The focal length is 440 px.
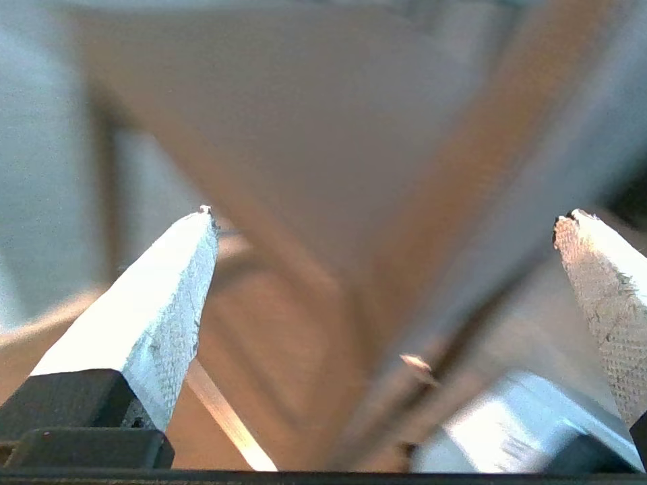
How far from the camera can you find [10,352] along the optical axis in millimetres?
733

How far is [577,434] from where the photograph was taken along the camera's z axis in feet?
1.913

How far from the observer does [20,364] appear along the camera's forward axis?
0.729m

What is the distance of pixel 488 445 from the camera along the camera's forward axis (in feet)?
1.846

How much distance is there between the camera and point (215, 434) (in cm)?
72.5
